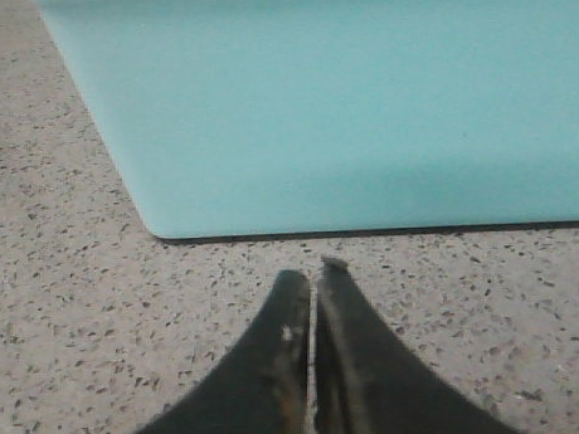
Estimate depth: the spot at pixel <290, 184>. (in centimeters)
18.9 cm
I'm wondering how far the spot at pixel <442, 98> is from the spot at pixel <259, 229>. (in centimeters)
7.6 cm
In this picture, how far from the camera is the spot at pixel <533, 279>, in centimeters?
18.5 cm
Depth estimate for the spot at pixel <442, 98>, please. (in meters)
0.162 m
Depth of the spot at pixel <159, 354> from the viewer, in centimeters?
18.3 cm
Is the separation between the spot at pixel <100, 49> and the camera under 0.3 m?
Yes
